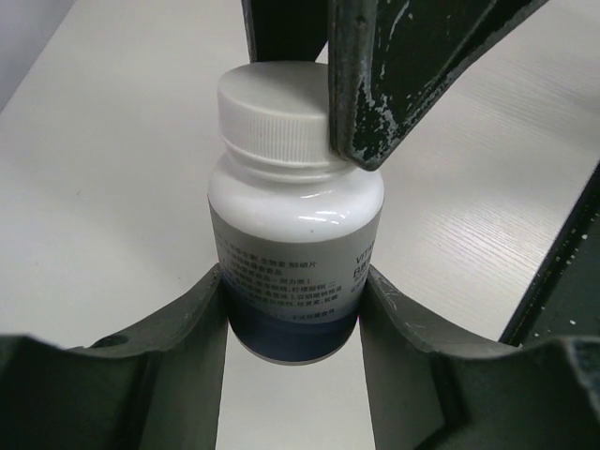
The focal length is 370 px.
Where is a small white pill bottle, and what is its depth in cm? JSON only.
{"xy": [295, 202], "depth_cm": 9.1}
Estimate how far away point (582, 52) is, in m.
0.411
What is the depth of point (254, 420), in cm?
40.9
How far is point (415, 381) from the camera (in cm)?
7.2
